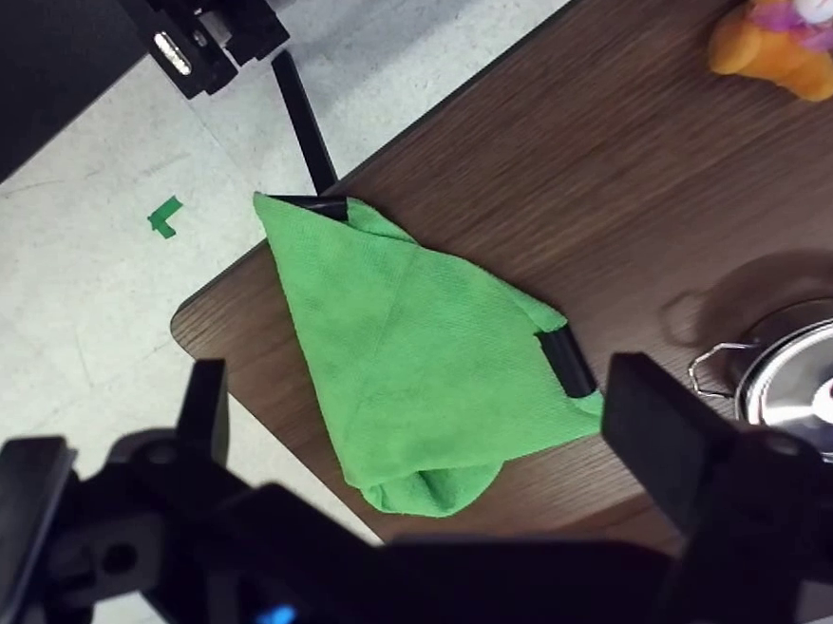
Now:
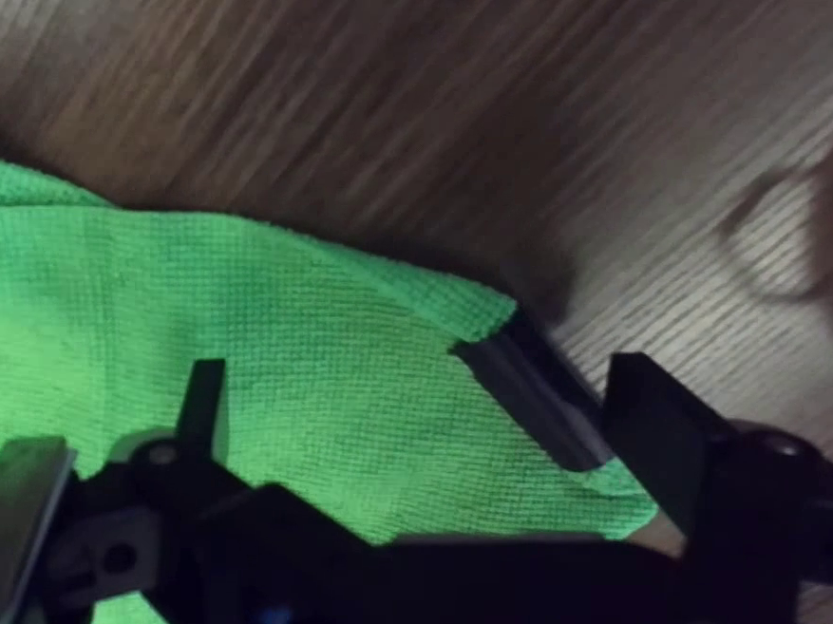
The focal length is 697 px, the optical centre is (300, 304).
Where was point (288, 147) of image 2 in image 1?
[496, 239]
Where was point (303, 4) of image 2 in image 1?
[520, 194]
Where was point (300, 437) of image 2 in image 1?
[459, 356]
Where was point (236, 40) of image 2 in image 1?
[491, 199]
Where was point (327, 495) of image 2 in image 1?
[462, 385]
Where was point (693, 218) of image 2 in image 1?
[647, 303]
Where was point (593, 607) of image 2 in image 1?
on the gripper
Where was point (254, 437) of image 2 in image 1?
[439, 351]
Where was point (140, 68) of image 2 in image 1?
[451, 200]
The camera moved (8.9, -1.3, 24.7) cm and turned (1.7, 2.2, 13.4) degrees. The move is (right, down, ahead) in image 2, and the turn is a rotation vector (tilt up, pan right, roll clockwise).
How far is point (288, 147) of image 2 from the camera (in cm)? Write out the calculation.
In image 1: (496, 239)
Lens distortion: small
With the camera's turn undone = (496, 239) rotated by (-1.7, -2.2, -13.4) degrees = (449, 220)
Shift in x = 449 - 288 = 161 px
Pixels from centre = 449 - 300 = 149 px
Depth = (focal length * move right - pixels from centre * move ahead) / shift = (697 * 8.9 - 149 * 24.7) / 161 = (6203.3 - 3680.3) / 161 = 2523 / 161 = 15.7 cm
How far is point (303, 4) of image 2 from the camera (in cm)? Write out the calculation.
In image 1: (520, 194)
Lens distortion: small
With the camera's turn undone = (520, 194) rotated by (-1.7, -2.2, -13.4) degrees = (462, 172)
Shift in y = 172 - 4 = 168 px
Pixels from centre = 172 - 304 = -132 px
Depth = (focal length * move down - pixels from centre * move ahead) / shift = (697 * (-1.3) - (-132) * 24.7) / 168 = (-906.1 - (-3260.4)) / 168 = 2354.3 / 168 = 14.0 cm
